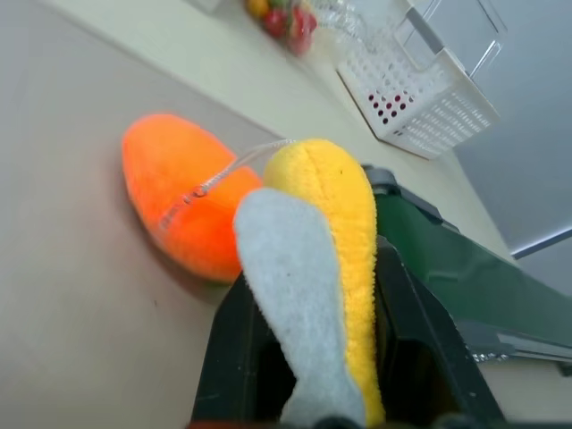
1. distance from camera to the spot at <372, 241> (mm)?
In this image, the depth of the spot at <372, 241> is roughly 75 millimetres.
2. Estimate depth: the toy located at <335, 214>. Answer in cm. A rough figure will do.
The toy located at <335, 214> sits 7 centimetres from the camera.
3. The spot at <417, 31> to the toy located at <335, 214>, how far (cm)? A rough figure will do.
The spot at <417, 31> and the toy located at <335, 214> are 48 centimetres apart.
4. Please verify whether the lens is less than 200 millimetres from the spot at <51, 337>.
Yes.
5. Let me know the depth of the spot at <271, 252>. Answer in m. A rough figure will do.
In camera coordinates, the spot at <271, 252> has a depth of 0.06 metres.
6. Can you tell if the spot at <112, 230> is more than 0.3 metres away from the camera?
No.
